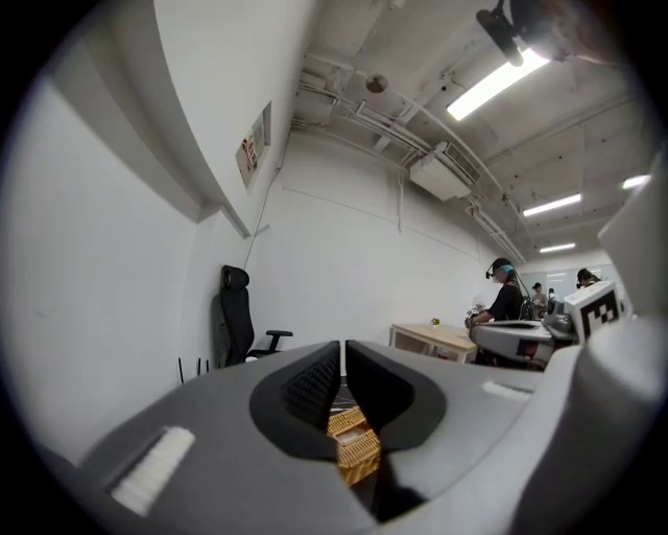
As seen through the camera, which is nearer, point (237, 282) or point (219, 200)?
point (219, 200)

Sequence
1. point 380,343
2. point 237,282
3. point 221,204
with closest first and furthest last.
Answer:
point 221,204 → point 237,282 → point 380,343

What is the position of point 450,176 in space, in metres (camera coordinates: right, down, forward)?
(1.610, -1.247, 1.747)

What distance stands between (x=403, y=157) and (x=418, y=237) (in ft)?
4.410

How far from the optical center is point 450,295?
2.335 metres

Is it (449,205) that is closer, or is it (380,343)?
(380,343)

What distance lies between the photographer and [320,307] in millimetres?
1597

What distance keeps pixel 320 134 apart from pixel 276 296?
2.195 meters

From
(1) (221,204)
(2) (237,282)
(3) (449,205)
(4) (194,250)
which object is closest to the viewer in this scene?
(4) (194,250)

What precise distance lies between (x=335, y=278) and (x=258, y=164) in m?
1.309

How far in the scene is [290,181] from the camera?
163.6 cm

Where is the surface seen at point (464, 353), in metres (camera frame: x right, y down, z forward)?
(1.026, 0.714, 0.938)

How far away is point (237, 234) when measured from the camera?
111.6cm

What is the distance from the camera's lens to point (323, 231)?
5.599 ft

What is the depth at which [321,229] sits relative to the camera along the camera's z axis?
1707mm

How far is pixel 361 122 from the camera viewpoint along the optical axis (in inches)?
59.30

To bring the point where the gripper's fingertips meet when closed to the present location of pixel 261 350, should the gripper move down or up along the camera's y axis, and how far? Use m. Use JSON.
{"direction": "down", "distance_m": 0.701}

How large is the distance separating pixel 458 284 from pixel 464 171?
1.927m

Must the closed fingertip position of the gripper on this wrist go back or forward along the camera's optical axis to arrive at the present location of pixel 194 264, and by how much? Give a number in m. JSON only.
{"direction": "forward", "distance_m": 0.557}

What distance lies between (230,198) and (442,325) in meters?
2.968

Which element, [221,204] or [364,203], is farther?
[364,203]

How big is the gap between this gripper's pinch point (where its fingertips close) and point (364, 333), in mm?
1808

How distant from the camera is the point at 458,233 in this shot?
8.703 ft

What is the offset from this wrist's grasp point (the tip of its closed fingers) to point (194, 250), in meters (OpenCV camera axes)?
(-0.768, -0.129, 0.561)

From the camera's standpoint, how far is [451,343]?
42.72 inches

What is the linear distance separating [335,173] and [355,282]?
1.381 m

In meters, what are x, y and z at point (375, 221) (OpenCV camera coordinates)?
(0.506, -0.563, 1.960)
